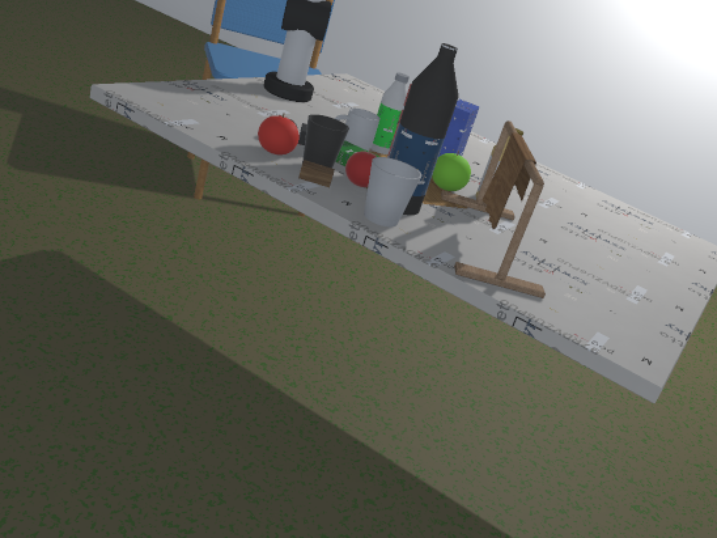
**Compute the depth of the block at (317, 173) in camera coordinates. Use m.**
1.47

**How much further from the camera does point (380, 126) appear to be than point (85, 522)? Use m.**
0.29

**For this image, determine the depth of the bottle at (390, 113). Use m.**
1.72

**Find the depth of point (467, 266). Use m.**
1.30

**Measure the block at (317, 173) to point (85, 522), straight line. Use m.**
0.76

**Depth of point (550, 517) from the viewer? Use m.**
1.80

**Give an estimate of the distance between point (467, 266) and the bottle at (390, 113). Use m.**
0.55

**Is point (118, 280) further back in the scene than point (271, 127)?**
yes

